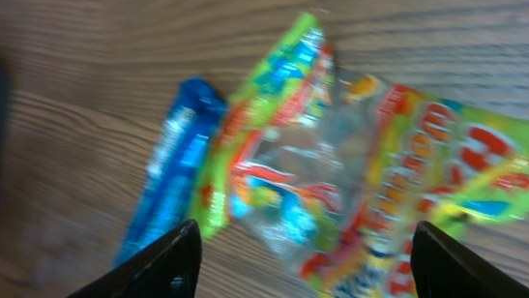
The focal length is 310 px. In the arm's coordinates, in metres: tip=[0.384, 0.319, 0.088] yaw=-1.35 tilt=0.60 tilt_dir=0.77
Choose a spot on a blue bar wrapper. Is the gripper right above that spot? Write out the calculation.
Blue bar wrapper: at (198, 108)
Where the gripper would land: (359, 193)
Error right in the image ≈ -0.097 m
Error up in the image ≈ 0.051 m
Image right, in the arm's axes = (cos(yaw), sin(yaw)) = (cos(-1.35), sin(-1.35)) = (0.219, -0.976)
Image up, in the arm's axes = (-sin(yaw), cos(yaw)) = (0.976, 0.219)
Move = error right × image right + error up × image up = -0.097 × (0.219, -0.976) + 0.051 × (0.976, 0.219) = (0.029, 0.106) m
Target = tip + move = (0.384, 0.319) + (0.029, 0.106) = (0.413, 0.425) m
Distance to move = √(0.029² + 0.106²) = 0.110 m
Lined up (within 0.02 m)? 0.110 ≥ 0.02, so no
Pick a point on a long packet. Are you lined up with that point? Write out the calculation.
Long packet: at (353, 157)
Where the gripper would land: (359, 193)
Error right in the image ≈ -0.005 m
Error up in the image ≈ 0.021 m
Image right, in the arm's axes = (cos(yaw), sin(yaw)) = (cos(-1.35), sin(-1.35)) = (0.219, -0.976)
Image up, in the arm's axes = (-sin(yaw), cos(yaw)) = (0.976, 0.219)
Move = error right × image right + error up × image up = -0.005 × (0.219, -0.976) + 0.021 × (0.976, 0.219) = (0.019, 0.009) m
Target = tip + move = (0.384, 0.319) + (0.019, 0.009) = (0.403, 0.328) m
Distance to move = √(0.019² + 0.009²) = 0.021 m
Lined up (within 0.02 m)? 0.021 ≥ 0.02, so no
